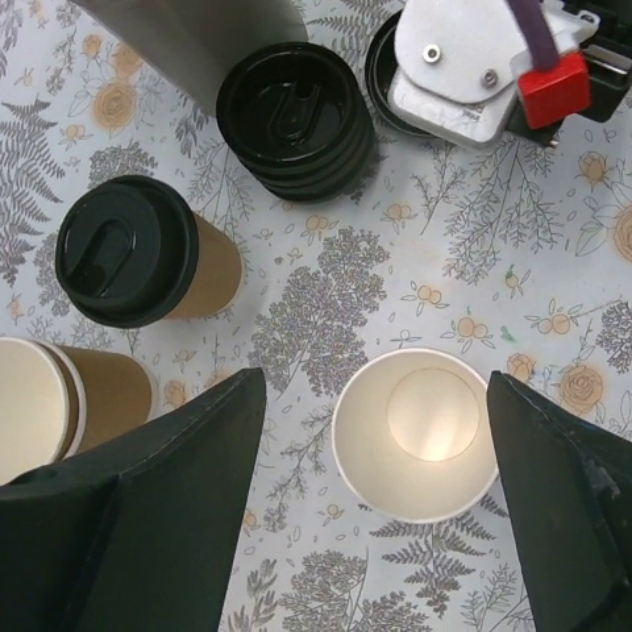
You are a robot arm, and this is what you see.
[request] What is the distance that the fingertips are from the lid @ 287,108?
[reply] 24.6 cm
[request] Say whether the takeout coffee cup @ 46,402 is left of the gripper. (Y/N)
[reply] Y
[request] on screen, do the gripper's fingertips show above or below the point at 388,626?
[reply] above
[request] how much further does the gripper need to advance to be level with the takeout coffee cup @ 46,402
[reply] 6.7 cm
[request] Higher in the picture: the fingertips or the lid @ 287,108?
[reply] the lid @ 287,108
